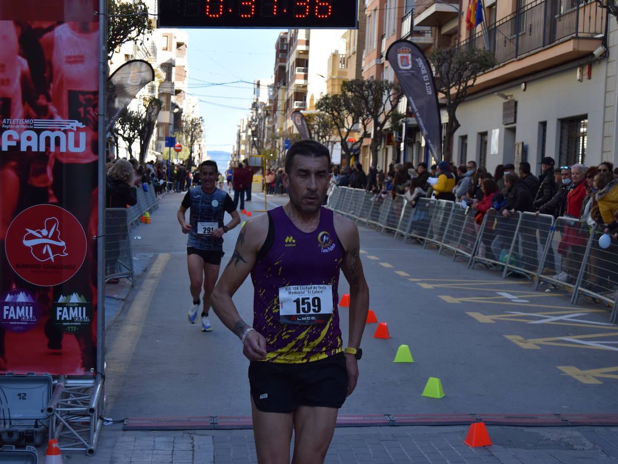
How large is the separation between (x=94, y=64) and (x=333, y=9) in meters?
3.62

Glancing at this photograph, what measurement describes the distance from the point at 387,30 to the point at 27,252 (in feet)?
136

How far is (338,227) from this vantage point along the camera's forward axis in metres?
3.77

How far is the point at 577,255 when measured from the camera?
468 inches

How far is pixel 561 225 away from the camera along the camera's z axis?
1249 cm

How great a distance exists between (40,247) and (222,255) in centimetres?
374

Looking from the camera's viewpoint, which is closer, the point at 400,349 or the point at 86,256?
the point at 86,256

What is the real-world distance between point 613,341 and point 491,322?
1416 millimetres

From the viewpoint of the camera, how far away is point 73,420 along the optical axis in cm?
539

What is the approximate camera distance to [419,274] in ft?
47.5

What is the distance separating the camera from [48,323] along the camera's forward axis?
5564 mm

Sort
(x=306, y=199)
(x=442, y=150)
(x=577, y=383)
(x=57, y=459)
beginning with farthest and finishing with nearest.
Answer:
(x=442, y=150) → (x=577, y=383) → (x=57, y=459) → (x=306, y=199)

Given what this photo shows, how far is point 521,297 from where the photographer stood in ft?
39.6

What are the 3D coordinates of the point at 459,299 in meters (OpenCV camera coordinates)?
(2.04, 0.91, 11.71)

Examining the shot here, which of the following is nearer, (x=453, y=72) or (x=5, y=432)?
(x=5, y=432)

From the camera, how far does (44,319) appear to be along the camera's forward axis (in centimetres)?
555

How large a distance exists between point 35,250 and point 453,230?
12.6 m

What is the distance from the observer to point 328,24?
8.40 metres

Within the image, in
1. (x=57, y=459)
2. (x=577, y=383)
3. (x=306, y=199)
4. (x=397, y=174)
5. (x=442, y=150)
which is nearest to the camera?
(x=306, y=199)

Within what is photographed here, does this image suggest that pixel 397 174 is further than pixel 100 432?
Yes

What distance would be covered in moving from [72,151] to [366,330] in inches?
182

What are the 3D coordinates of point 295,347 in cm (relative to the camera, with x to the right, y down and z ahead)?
(-6, 48, 363)

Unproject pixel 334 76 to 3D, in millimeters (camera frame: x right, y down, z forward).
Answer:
(2051, -12360, 68858)
